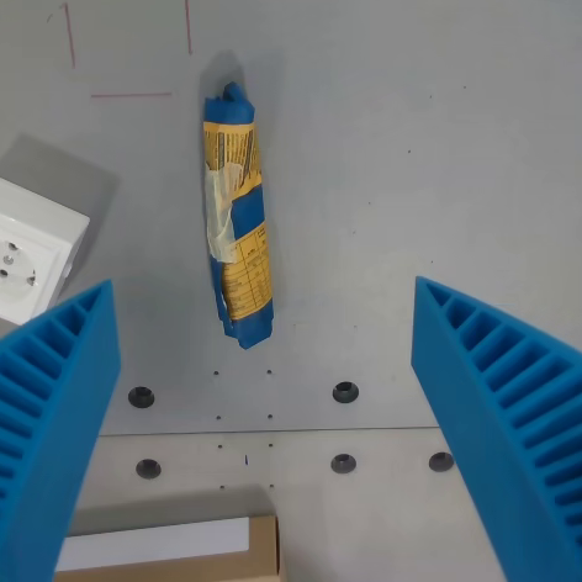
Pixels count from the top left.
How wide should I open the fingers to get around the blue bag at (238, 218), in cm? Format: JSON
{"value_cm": 3.6}
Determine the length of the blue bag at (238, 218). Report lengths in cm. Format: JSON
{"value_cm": 15.5}
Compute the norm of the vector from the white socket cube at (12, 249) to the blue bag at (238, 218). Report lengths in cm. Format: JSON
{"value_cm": 13.1}
